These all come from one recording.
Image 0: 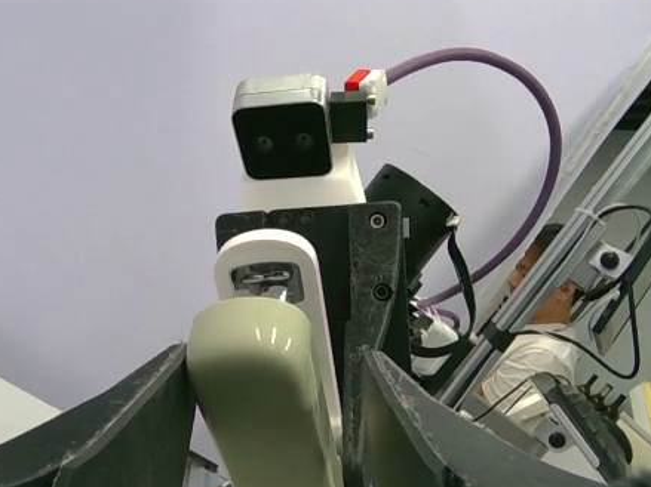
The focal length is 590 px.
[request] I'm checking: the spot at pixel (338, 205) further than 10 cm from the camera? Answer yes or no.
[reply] Yes.
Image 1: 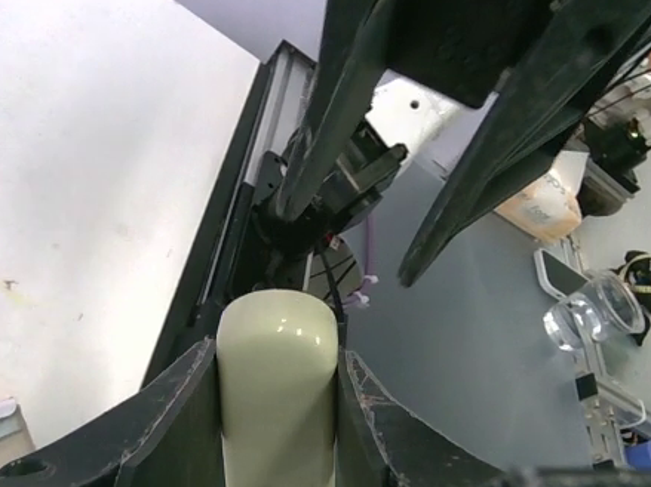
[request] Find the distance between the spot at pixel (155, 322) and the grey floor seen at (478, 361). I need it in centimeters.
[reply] It comes to 38.2 cm.
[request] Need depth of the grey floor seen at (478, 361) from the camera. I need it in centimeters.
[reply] I'd say 65.4 cm.
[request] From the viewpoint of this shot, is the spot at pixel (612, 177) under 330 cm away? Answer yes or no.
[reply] Yes.
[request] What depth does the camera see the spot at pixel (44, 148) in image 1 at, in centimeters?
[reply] That's 44.9 cm.
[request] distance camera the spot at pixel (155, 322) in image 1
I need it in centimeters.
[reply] I'd say 42.7 cm.
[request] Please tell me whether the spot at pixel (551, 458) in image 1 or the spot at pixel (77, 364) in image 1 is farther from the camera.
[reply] the spot at pixel (551, 458) in image 1
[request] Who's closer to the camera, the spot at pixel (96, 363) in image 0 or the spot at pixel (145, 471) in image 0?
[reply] It's the spot at pixel (145, 471) in image 0.
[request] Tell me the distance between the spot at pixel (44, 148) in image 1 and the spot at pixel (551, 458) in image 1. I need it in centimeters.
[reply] About 59.6 cm.
